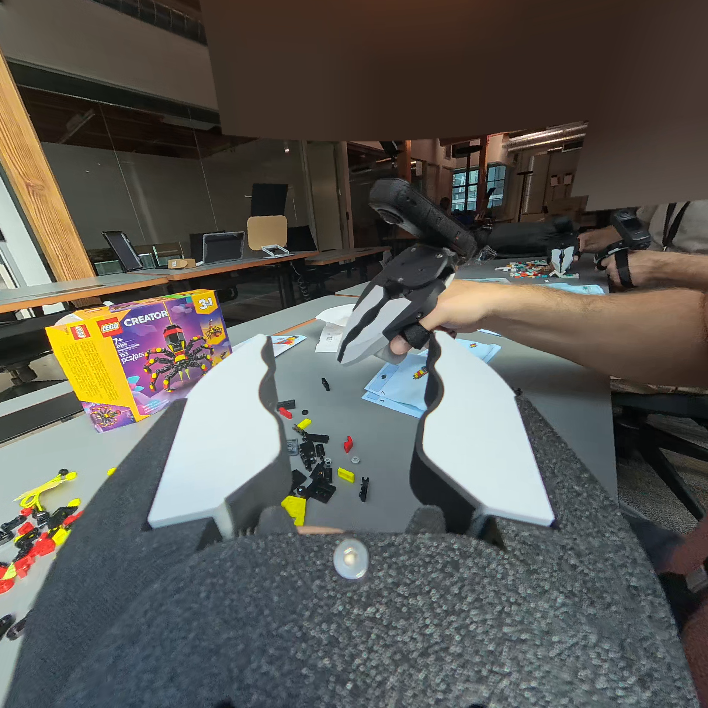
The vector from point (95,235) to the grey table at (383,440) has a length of 4.065 m.
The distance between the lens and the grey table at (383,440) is 0.316 m.
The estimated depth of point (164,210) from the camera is 3.510 m.
